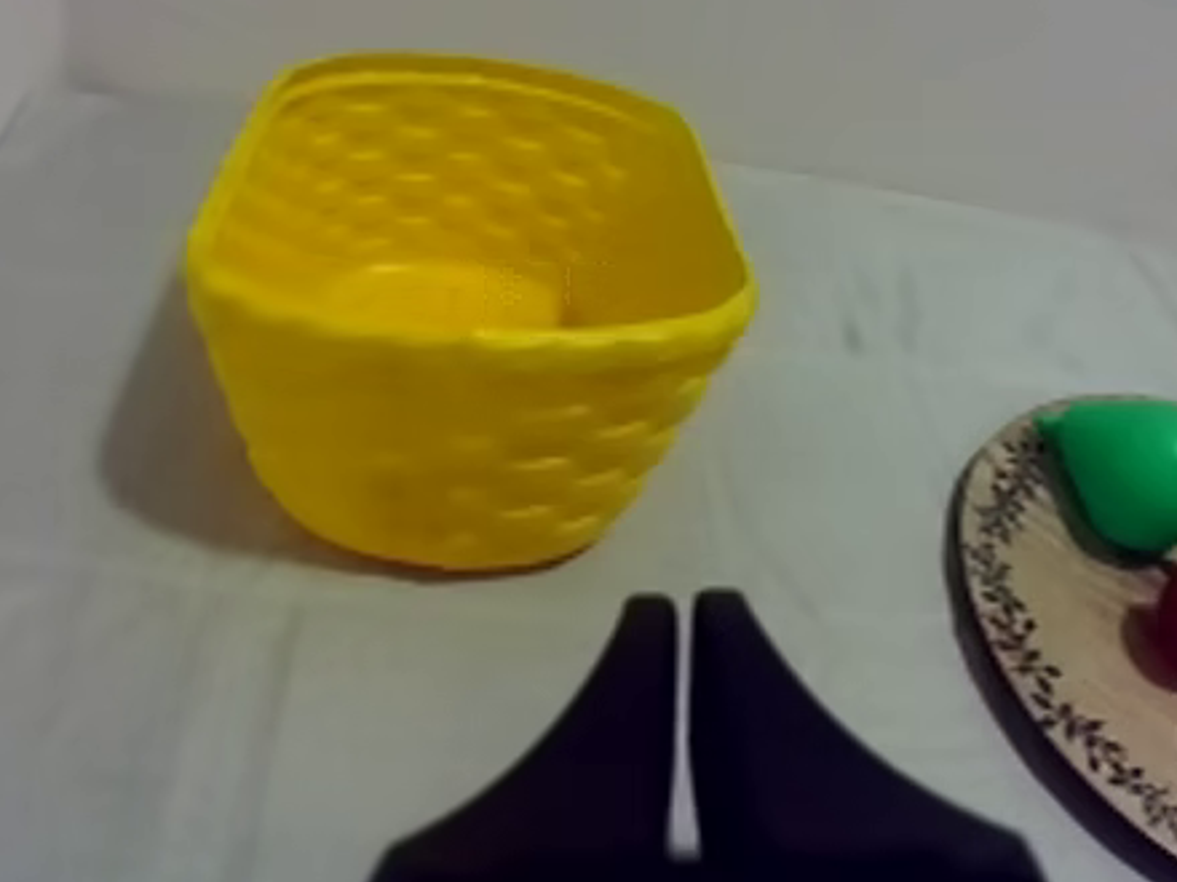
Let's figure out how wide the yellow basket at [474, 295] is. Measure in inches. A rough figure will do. 7 in
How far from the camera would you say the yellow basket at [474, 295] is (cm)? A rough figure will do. 51 cm
